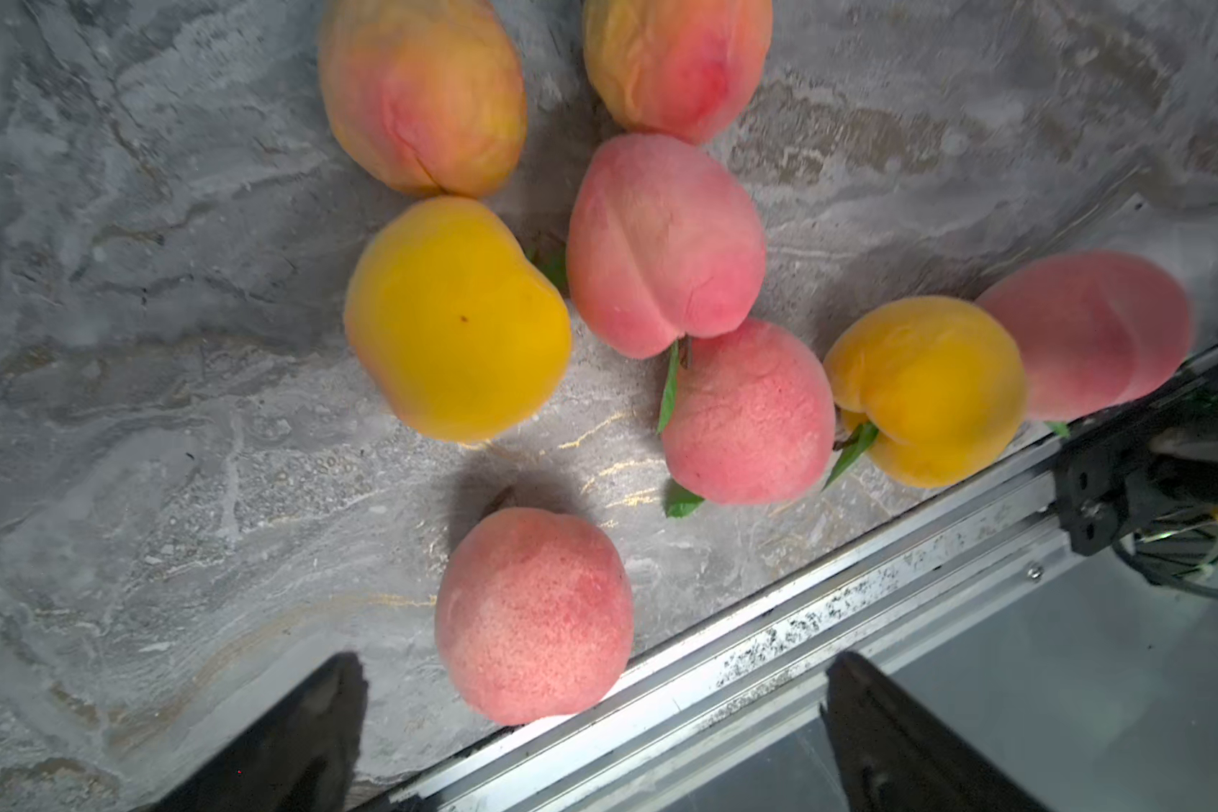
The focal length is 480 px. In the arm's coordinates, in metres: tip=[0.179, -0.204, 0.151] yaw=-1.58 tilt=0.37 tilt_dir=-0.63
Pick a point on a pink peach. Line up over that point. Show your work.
Pink peach: at (533, 615)
Where the gripper would land: (532, 468)
Error right in the image ≈ -0.007 m
Error up in the image ≈ -0.032 m
Image right, in the arm's axes = (cos(yaw), sin(yaw)) = (cos(-1.58), sin(-1.58)) = (-0.009, -1.000)
Image up, in the arm's axes = (-sin(yaw), cos(yaw)) = (1.000, -0.009)
Move = error right × image right + error up × image up = -0.007 × (-0.009, -1.000) + (-0.032) × (1.000, -0.009) = (-0.032, 0.007) m
Goal = tip + move = (0.179, -0.204) + (-0.032, 0.007) = (0.147, -0.197) m
Distance to move = √((-0.032)² + 0.007²) = 0.033 m
Lined up before the move (within 0.02 m)? 0.033 ≥ 0.02, so no
